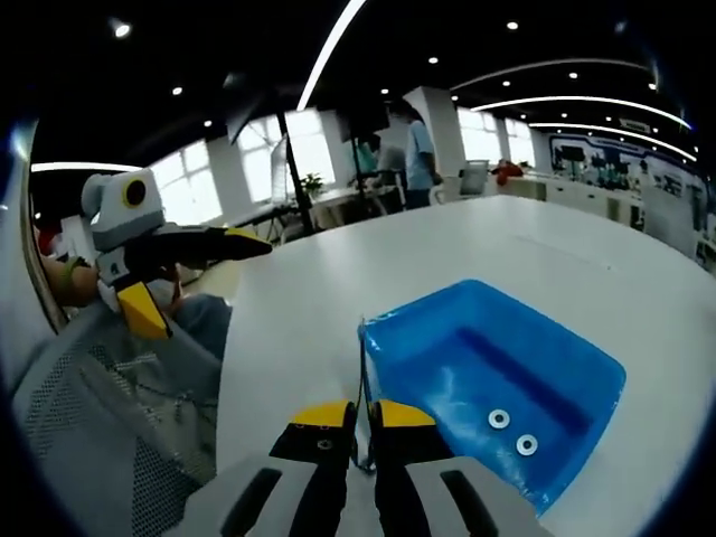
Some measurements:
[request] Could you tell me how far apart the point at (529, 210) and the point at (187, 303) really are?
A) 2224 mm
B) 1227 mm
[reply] B
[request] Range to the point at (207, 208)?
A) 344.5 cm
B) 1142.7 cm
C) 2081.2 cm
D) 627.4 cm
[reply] A
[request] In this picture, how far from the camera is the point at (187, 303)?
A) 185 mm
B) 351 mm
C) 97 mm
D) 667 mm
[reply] D
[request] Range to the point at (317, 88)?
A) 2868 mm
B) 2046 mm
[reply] A
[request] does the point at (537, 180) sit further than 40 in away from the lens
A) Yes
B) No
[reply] A
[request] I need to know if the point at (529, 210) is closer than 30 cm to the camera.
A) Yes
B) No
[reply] B
